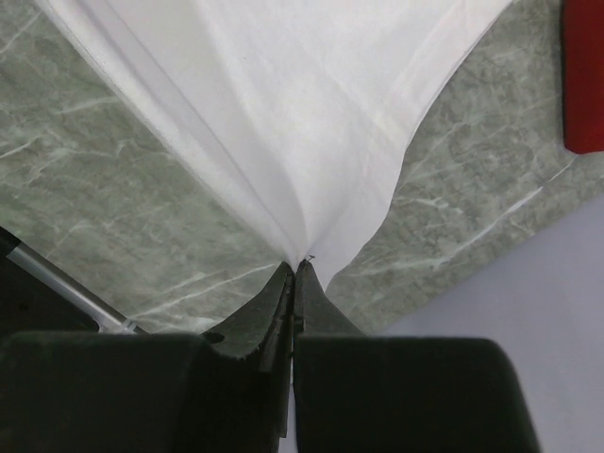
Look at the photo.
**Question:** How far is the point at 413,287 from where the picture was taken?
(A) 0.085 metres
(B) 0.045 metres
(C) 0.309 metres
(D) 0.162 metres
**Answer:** C

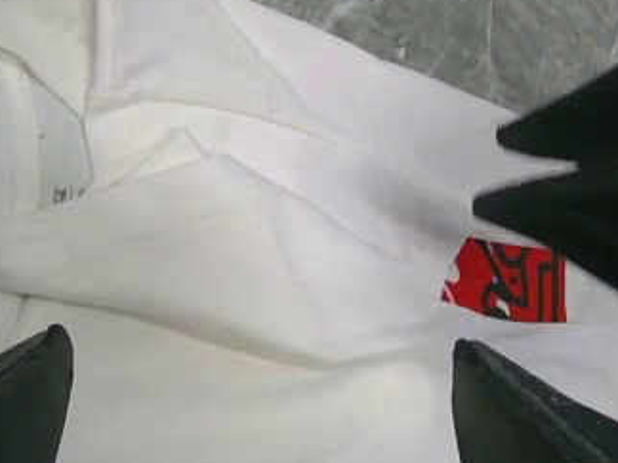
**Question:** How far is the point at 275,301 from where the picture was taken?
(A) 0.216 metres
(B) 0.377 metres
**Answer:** B

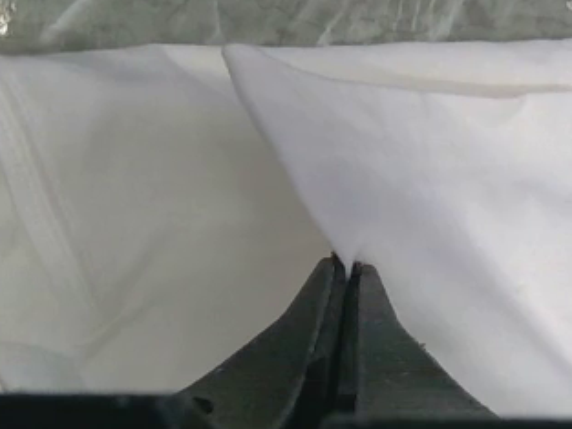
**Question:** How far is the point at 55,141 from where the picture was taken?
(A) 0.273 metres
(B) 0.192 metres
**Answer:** B

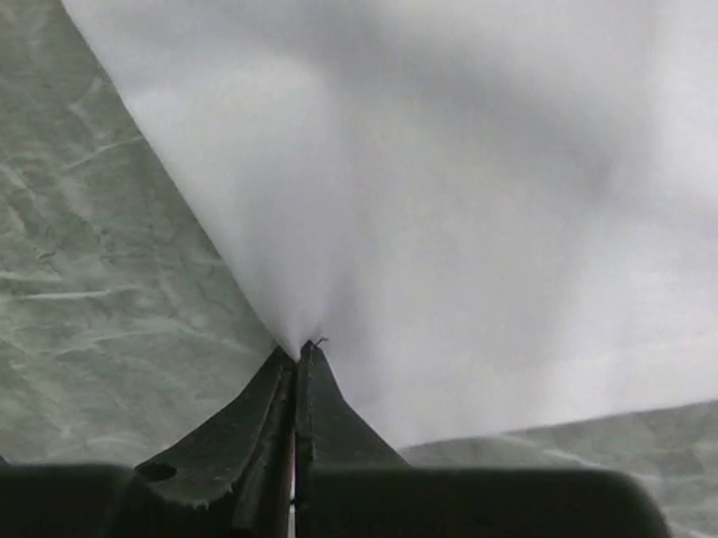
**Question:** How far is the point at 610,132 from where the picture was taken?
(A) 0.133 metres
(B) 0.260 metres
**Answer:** A

